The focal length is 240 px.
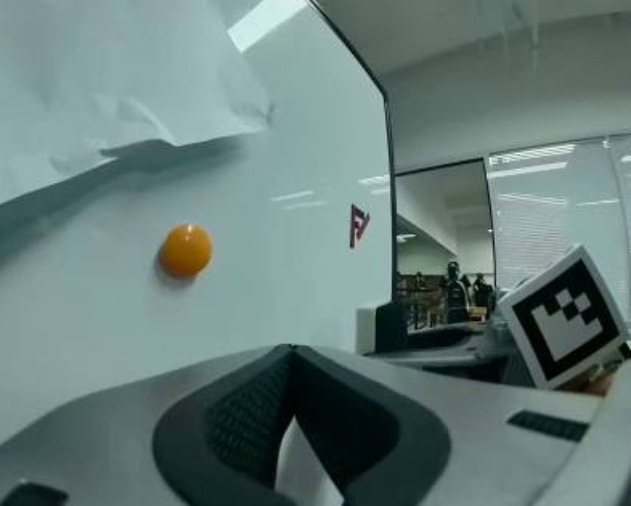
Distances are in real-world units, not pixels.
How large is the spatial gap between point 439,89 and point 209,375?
294.3 cm

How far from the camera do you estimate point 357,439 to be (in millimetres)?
73

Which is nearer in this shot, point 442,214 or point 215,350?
point 215,350

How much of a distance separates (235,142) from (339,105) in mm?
201

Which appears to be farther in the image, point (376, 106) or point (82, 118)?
point (376, 106)

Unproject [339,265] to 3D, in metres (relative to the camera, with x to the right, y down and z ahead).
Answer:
(0.028, 0.015, 0.279)

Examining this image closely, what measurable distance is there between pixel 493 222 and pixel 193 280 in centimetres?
234.4

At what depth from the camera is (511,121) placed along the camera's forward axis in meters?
1.690

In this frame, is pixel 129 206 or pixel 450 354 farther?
pixel 450 354

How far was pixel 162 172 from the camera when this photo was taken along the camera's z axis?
122 millimetres

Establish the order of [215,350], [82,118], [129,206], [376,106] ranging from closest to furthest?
1. [82,118]
2. [129,206]
3. [215,350]
4. [376,106]

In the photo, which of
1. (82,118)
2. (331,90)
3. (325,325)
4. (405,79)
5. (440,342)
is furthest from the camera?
(405,79)

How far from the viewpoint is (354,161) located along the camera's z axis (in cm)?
32.0

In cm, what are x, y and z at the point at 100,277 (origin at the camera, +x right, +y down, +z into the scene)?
(-10.7, 1.5, 9.6)

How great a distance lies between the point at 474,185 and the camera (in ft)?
6.856

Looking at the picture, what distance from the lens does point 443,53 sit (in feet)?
6.460

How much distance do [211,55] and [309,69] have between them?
0.150 meters

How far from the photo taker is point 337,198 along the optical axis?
0.281m

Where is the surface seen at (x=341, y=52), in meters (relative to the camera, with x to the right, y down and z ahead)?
(0.047, -0.319, 0.313)

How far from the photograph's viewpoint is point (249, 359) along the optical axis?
0.095 m

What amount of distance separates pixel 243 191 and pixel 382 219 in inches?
11.07

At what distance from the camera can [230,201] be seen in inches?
6.35

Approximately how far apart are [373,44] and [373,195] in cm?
257.6
